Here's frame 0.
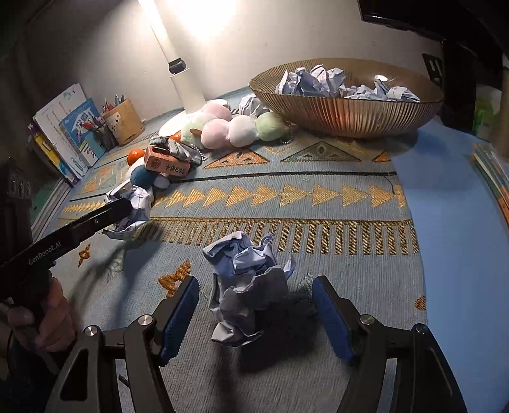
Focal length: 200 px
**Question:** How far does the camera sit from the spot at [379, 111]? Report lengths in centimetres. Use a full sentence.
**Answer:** Measured from the camera, the spot at [379, 111] is 13.3 cm away.

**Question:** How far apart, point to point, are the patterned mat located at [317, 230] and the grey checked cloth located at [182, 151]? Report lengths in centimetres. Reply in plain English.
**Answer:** Straight-line distance, the patterned mat located at [317, 230] to the grey checked cloth located at [182, 151]: 17.7 cm.

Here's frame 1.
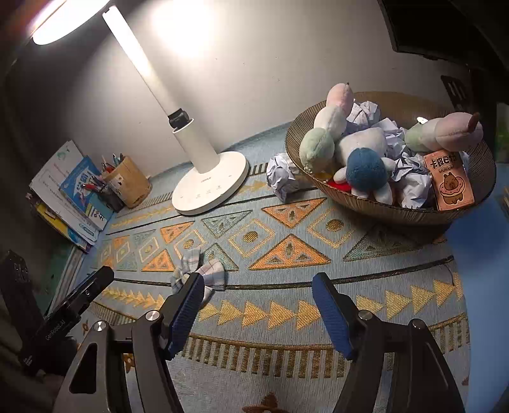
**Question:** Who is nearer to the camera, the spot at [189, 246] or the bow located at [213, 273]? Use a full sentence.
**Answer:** Comparing how far the spot at [189, 246] and the bow located at [213, 273] are from the camera, the nearer is the bow located at [213, 273].

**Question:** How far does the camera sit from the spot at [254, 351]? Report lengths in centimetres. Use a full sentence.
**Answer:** Relative to the camera, the spot at [254, 351] sits at a depth of 15.1 cm.

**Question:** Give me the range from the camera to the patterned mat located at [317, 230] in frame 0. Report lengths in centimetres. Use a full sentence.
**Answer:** Relative to the camera, the patterned mat located at [317, 230] in frame 0 sits at a depth of 14.9 cm.

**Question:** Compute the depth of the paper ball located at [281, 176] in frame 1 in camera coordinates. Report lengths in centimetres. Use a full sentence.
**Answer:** From where the picture was taken, the paper ball located at [281, 176] in frame 1 is about 22.2 cm away.

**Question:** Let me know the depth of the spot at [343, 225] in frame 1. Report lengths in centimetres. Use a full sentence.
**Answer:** The spot at [343, 225] in frame 1 has a depth from the camera of 19.8 cm.

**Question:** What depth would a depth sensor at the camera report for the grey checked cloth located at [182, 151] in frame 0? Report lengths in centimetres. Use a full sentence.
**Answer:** The range from the camera to the grey checked cloth located at [182, 151] in frame 0 is 22.7 cm.

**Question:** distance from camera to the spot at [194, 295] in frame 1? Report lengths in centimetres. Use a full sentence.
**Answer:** Seen from the camera, the spot at [194, 295] in frame 1 lies at a depth of 9.6 cm.

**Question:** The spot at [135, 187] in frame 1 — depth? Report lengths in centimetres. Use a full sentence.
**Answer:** Measured from the camera, the spot at [135, 187] in frame 1 is 42.4 cm away.

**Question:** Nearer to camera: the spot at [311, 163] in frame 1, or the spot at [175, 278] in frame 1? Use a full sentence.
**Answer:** Of the spot at [175, 278] in frame 1 and the spot at [311, 163] in frame 1, the one nearer the lens is the spot at [311, 163] in frame 1.

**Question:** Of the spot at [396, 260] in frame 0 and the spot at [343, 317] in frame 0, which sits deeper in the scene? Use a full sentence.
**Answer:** Measured from the camera, the farther of the spot at [396, 260] in frame 0 and the spot at [343, 317] in frame 0 is the spot at [396, 260] in frame 0.

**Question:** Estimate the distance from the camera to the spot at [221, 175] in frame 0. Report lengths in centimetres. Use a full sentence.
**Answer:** Along the camera's viewing axis, the spot at [221, 175] in frame 0 is 23.0 cm out.

